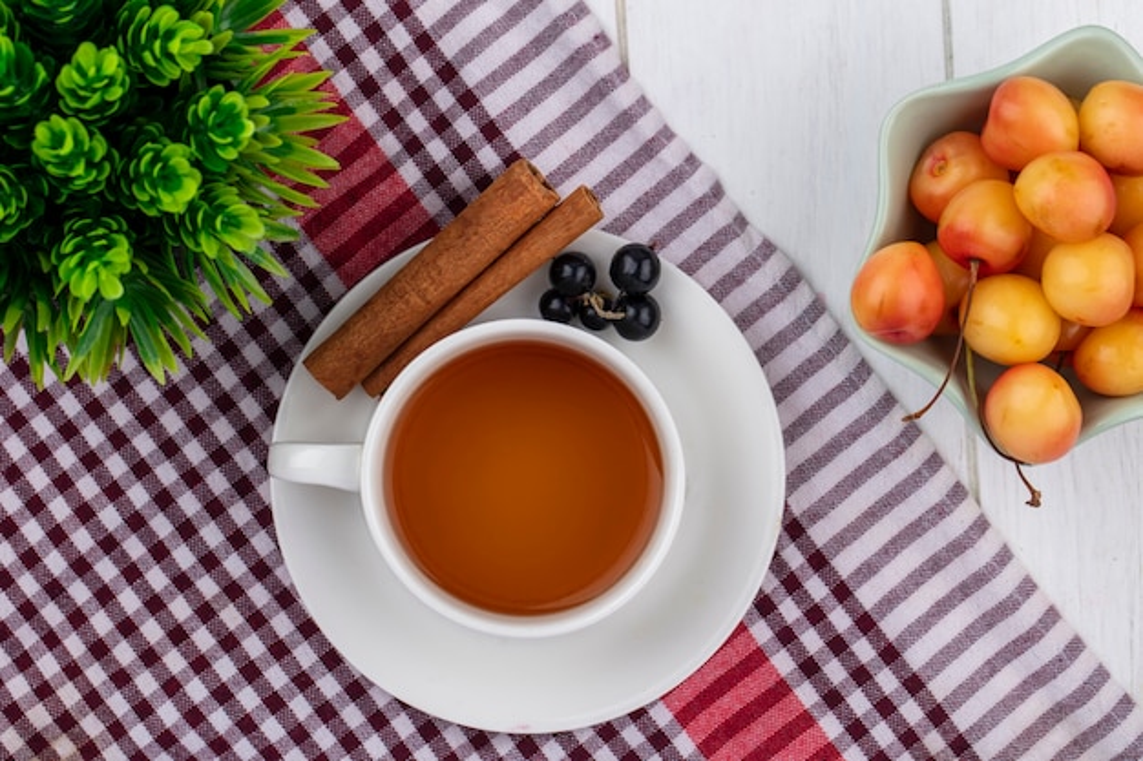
### Can I get the width of the cinnamon stick @ (433,276)?
0.6 in

### the white saucer @ (610,645) broader than 9.6 in
no

### longest dimension the cinnamon stick @ (433,276)
3.3 in

